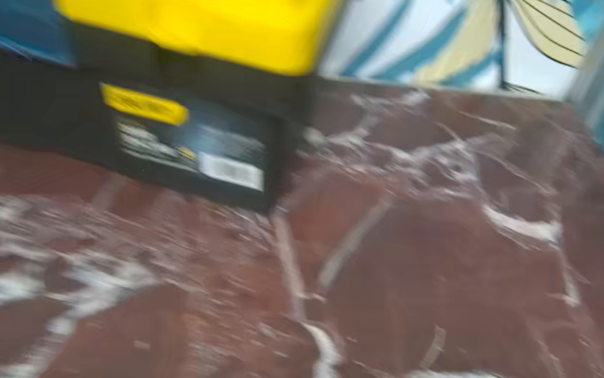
the spot at pixel column 296, row 311 distance from viewpoint - 13 inches
the spot at pixel column 158, row 258 distance from viewpoint - 14 inches
the spot at pixel column 127, row 254 distance from viewpoint - 14 inches
